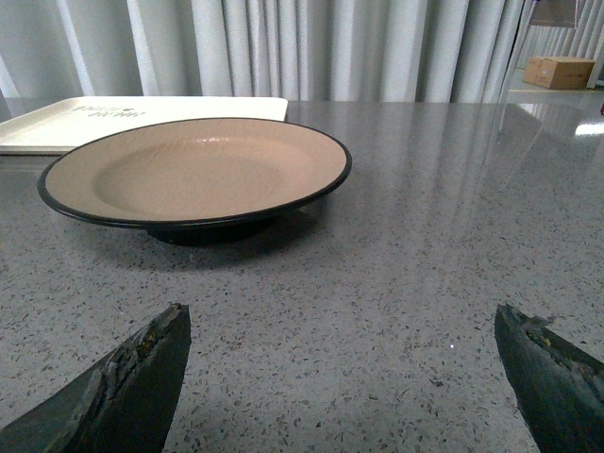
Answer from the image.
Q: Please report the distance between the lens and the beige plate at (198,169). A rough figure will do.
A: 34 centimetres
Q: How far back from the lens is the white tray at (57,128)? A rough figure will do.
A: 54 centimetres
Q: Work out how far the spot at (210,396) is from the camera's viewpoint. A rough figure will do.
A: 16 centimetres
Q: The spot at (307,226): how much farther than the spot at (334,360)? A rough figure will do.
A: 11 centimetres
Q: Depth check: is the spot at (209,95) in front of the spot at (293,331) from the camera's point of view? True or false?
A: False
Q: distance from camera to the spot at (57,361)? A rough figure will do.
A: 18 centimetres
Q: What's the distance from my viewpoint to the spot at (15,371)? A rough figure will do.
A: 17 centimetres
